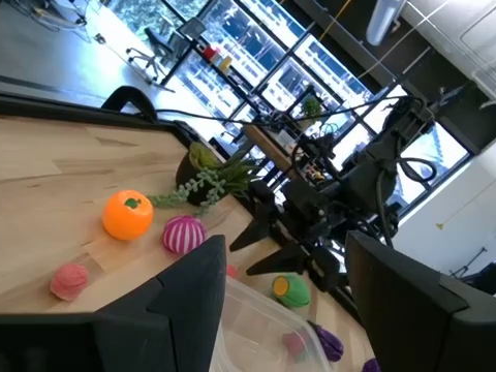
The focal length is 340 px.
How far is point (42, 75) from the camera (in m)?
2.662
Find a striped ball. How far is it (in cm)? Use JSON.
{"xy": [184, 233], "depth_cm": 41.1}
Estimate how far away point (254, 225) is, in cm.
48.8
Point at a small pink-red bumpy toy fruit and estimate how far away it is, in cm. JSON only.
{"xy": [69, 278], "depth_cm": 26.3}
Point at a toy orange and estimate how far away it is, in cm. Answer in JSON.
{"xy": [129, 208], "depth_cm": 35.1}
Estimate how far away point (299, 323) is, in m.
0.419
